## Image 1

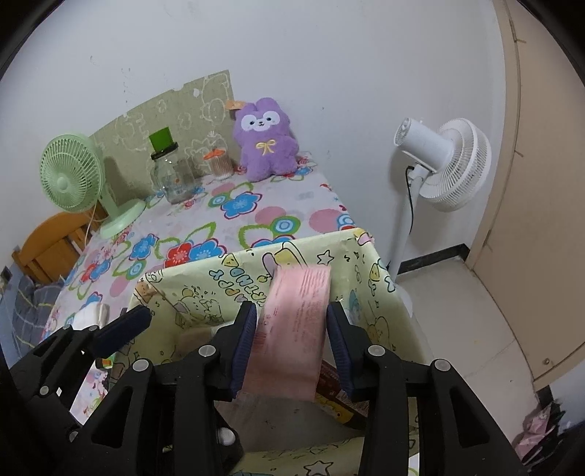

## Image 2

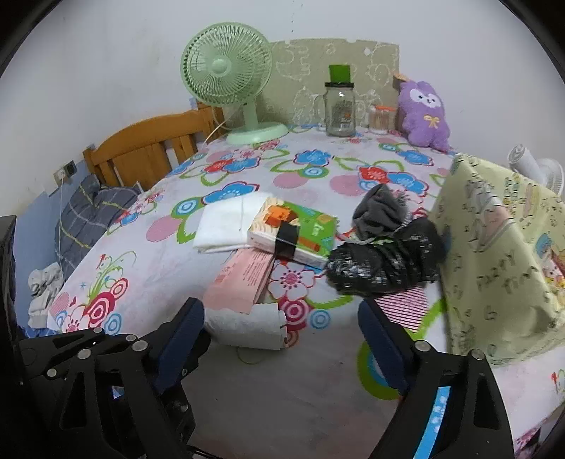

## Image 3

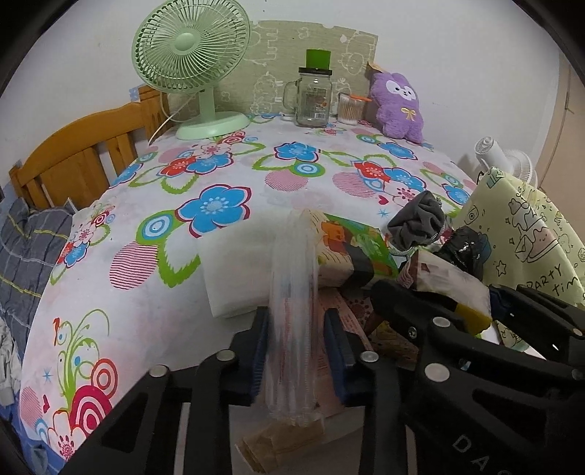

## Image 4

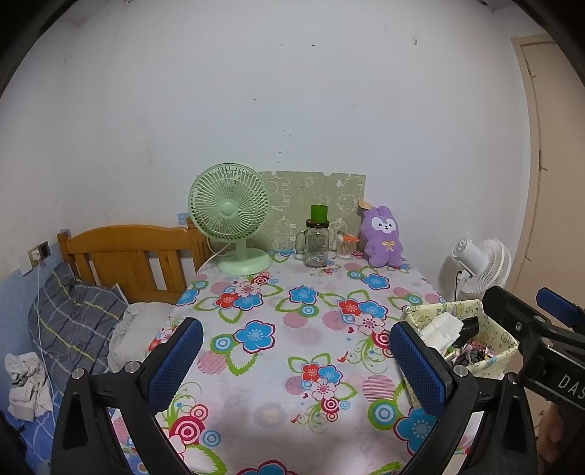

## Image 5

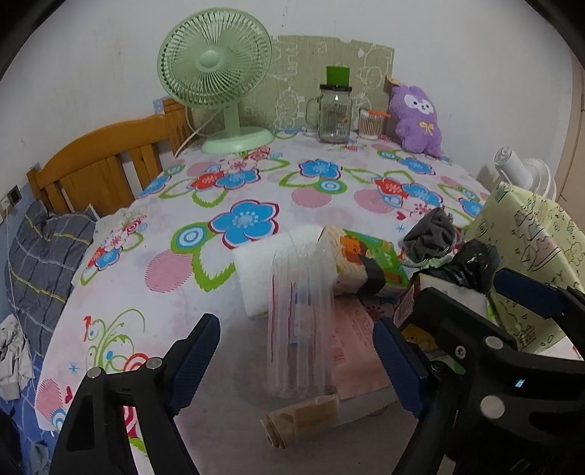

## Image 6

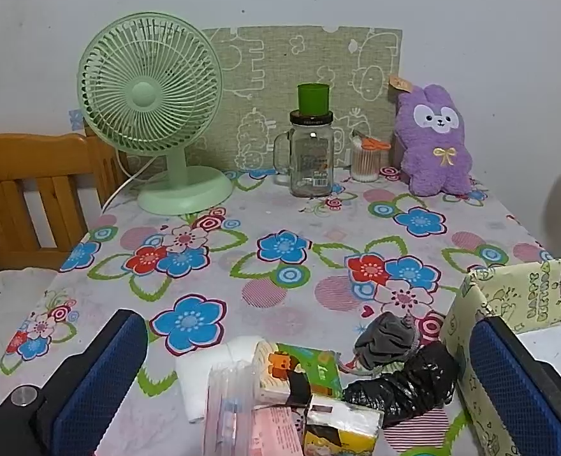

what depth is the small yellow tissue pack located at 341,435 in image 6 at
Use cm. ~22.7 cm.
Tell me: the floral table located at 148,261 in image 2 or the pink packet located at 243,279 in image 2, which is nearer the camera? The pink packet.
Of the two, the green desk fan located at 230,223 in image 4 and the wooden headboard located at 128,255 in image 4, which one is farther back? The wooden headboard.
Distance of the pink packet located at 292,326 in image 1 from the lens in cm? ~11.8 cm.
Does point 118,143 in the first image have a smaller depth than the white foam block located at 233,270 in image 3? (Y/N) N.
